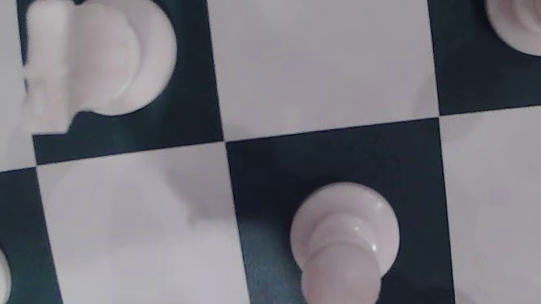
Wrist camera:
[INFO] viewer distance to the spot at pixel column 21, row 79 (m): 0.143
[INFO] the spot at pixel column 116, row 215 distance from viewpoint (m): 0.145
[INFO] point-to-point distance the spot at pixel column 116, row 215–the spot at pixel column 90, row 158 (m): 0.012
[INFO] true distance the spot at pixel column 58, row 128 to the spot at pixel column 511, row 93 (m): 0.075
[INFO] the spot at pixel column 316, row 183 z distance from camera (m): 0.140
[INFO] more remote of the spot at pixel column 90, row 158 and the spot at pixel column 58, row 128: spot at pixel column 90, row 158
